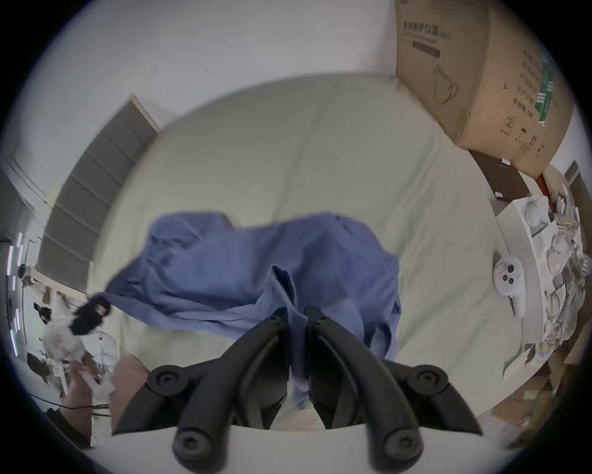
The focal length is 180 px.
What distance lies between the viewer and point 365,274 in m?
0.213

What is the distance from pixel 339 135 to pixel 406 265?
1.005 ft

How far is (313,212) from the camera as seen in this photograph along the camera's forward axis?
11.06 inches

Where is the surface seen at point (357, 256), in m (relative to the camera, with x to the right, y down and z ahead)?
(0.082, 0.025, 0.224)

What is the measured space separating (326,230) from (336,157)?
16.9cm

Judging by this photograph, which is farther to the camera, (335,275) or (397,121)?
(397,121)

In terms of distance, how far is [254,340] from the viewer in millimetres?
69

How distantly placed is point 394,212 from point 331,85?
0.588m

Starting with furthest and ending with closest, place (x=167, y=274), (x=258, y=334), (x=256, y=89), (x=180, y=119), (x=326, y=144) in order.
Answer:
(x=180, y=119) > (x=256, y=89) > (x=326, y=144) > (x=167, y=274) > (x=258, y=334)

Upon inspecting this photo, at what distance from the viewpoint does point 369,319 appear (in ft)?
0.613

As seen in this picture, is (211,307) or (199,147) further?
(199,147)

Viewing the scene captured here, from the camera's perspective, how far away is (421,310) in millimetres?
189

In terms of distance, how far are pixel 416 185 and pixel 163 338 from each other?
0.568m

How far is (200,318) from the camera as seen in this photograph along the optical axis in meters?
0.228

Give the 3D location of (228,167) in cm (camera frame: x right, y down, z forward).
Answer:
(-16.2, -16.8, 37.8)

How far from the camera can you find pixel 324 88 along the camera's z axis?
0.487 m

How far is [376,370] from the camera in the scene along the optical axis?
4.7 cm

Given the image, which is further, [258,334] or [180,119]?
[180,119]

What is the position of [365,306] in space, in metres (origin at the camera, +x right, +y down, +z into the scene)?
(0.086, 0.085, 0.195)

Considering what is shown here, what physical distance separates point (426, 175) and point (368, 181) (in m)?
0.130

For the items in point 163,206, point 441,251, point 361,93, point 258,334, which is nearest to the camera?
point 258,334

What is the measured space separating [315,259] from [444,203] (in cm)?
26.0

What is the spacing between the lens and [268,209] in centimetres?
30.0
